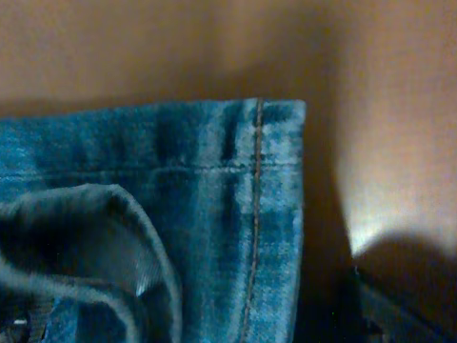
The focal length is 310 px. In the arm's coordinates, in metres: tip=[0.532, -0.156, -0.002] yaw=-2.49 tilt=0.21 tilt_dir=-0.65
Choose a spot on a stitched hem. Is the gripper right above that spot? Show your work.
Stitched hem: pixel (256, 191)
Where the gripper would land: (195, 283)
Offset right in the picture ≈ 0.016 m
Offset up in the picture ≈ 0.031 m
Picture right, in the arm's axes = (cos(yaw), sin(yaw)) = (cos(-2.49), sin(-2.49)) = (-0.795, -0.606)
Picture up, in the arm's axes = (-sin(yaw), cos(yaw)) = (0.606, -0.795)
Move = offset right * picture right + offset up * picture up = 0.016 * (-0.795, -0.606) + 0.031 * (0.606, -0.795) = (0.006, -0.034) m
Target = tip + move = (0.532, -0.156) + (0.006, -0.034) = (0.538, -0.190) m
Distance to move = sqrt(0.006^2 + (-0.034)^2) = 0.035 m
Lined up (within 0.02 m)? 0.035 >= 0.02, so no
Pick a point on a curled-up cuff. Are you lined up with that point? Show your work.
Curled-up cuff: pixel (76, 239)
Where the gripper would land: (195, 283)
Offset right in the picture ≈ -0.034 m
Offset up in the picture ≈ 0.015 m
Picture right, in the arm's axes = (cos(yaw), sin(yaw)) = (cos(-2.49), sin(-2.49)) = (-0.795, -0.606)
Picture up, in the arm's axes = (-sin(yaw), cos(yaw)) = (0.606, -0.795)
Move = offset right * picture right + offset up * picture up = -0.034 * (-0.795, -0.606) + 0.015 * (0.606, -0.795) = (0.036, 0.009) m
Target = tip + move = (0.532, -0.156) + (0.036, 0.009) = (0.568, -0.147) m
Distance to move = sqrt(0.036^2 + 0.009^2) = 0.037 m
Lined up (within 0.02 m)? 0.037 >= 0.02, so no
